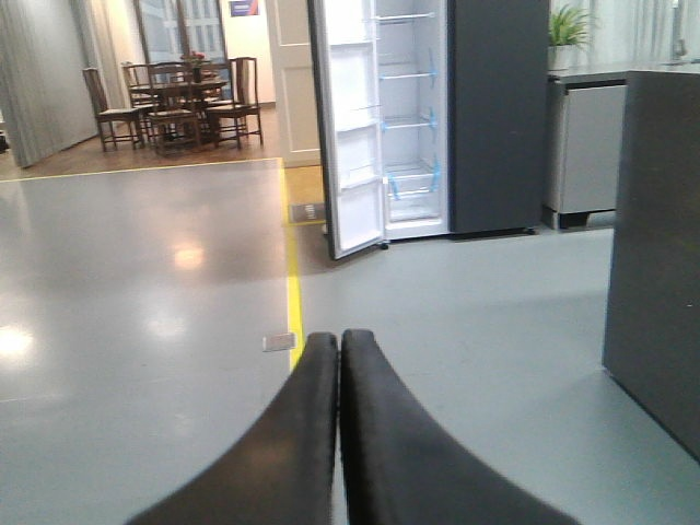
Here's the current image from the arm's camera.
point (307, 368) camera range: 9.8 cm
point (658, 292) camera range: 139.1 cm
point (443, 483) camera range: 6.5 cm
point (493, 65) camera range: 258.4 cm
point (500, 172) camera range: 276.3 cm
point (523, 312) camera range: 206.9 cm
